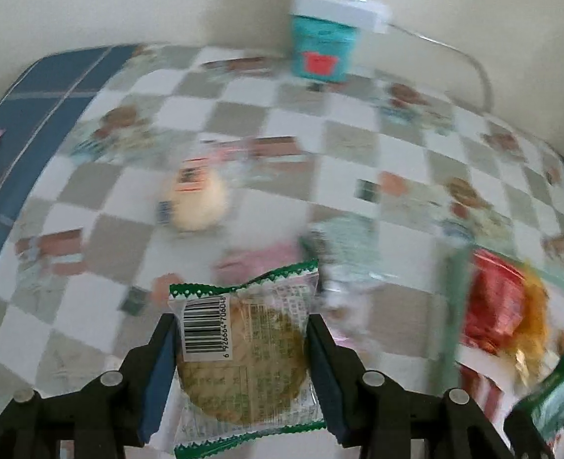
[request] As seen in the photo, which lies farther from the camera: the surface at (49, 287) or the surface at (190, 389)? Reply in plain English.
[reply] I think the surface at (49, 287).
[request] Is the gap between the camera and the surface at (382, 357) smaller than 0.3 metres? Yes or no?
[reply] yes
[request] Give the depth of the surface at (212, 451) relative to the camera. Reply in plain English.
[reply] 0.086 metres from the camera.
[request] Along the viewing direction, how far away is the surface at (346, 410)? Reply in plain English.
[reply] Somewhere near 0.068 metres.
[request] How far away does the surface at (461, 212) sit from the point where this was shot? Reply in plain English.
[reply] Roughly 0.308 metres.
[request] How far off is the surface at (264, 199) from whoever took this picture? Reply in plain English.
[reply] Close to 0.288 metres.
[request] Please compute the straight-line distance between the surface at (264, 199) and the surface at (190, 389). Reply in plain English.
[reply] About 0.211 metres, straight-line.
